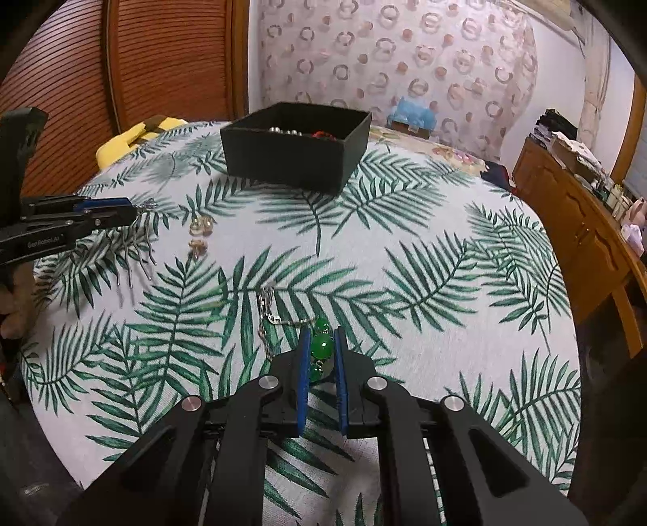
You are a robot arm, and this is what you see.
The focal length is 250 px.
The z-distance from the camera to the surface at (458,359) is 0.130 metres.
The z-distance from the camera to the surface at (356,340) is 0.137 metres.
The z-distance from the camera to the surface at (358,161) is 0.267 metres.
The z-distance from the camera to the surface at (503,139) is 1.410 metres.
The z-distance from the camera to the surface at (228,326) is 0.138 metres.
